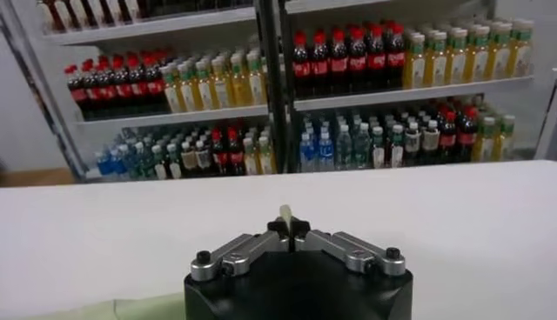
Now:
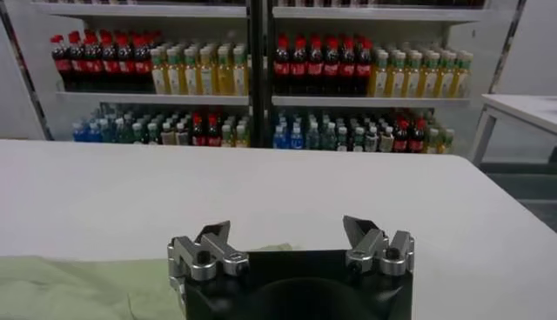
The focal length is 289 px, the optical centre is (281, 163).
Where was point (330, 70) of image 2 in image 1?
[357, 64]
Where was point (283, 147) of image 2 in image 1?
[310, 159]
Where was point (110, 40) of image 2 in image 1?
[121, 63]
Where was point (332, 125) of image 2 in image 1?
[365, 126]
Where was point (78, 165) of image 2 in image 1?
[64, 218]
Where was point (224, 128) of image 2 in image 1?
[245, 141]
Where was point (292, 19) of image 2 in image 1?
[308, 13]
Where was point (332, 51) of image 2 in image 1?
[358, 42]
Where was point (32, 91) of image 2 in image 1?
[52, 124]
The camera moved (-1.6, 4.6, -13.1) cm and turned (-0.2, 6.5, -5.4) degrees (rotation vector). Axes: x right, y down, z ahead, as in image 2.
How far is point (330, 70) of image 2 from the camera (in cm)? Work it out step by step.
Match in image 1: (357, 64)
Lens distortion: small
Without the rotation = (357, 64) rotated by (0.2, -6.5, 5.4) degrees = (332, 71)
Shift in x = 332 - 330 = 2 px, too small to triangulate
Estimated depth ≈ 125.3 cm
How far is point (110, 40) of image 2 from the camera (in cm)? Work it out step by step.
Match in image 1: (121, 63)
Lens distortion: small
Without the rotation = (121, 63) rotated by (0.2, -6.5, 5.4) degrees = (86, 37)
Shift in x = 86 - 110 = -24 px
Pixels from centre = 86 - 281 = -195 px
Depth = (focal length · move right - pixels from centre · move ahead) / shift = (289 · (-1.6) - (-195) · (-13.1)) / (-24) = (-462.4 - 2554.5) / (-24) = -3016.9 / (-24) = 125.7 cm
